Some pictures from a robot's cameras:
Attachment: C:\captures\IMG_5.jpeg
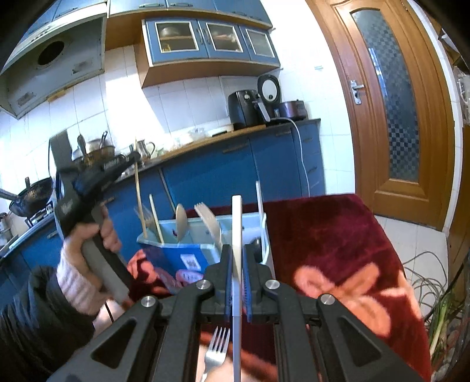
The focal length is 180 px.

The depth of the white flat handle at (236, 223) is 13.3cm.
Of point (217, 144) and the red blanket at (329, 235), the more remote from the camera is point (217, 144).
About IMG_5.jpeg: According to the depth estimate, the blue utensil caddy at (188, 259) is 19.8cm from the camera.
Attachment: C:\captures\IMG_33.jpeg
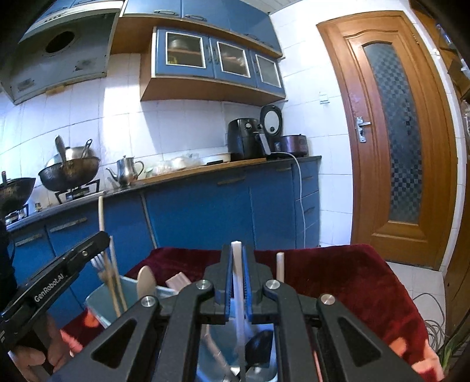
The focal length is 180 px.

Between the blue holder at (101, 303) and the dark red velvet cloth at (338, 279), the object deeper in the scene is the dark red velvet cloth.
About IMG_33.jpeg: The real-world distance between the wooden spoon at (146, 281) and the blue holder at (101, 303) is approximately 8.5cm.
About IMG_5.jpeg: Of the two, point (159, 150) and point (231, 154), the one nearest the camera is point (231, 154).
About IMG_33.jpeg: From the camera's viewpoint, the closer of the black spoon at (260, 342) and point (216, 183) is the black spoon at (260, 342).
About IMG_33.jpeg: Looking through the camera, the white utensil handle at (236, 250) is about 12.2cm away.
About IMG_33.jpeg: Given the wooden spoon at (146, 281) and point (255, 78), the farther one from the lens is point (255, 78).
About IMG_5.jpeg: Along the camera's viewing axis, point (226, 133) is 78.9cm out.
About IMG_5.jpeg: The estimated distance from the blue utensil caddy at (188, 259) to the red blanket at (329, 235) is 25.4cm.
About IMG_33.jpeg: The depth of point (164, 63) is 66.6cm.
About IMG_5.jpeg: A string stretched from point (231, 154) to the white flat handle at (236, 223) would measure 73.7cm.
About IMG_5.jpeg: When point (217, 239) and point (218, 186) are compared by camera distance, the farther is point (218, 186).
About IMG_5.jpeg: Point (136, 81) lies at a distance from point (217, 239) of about 125.9cm.
